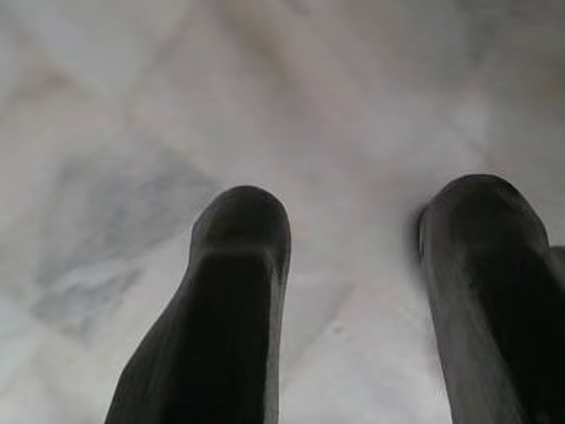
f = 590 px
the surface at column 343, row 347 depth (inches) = 23.5
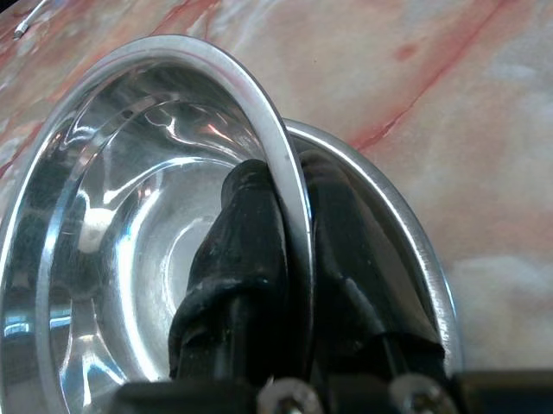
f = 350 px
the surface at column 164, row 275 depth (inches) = 5.4
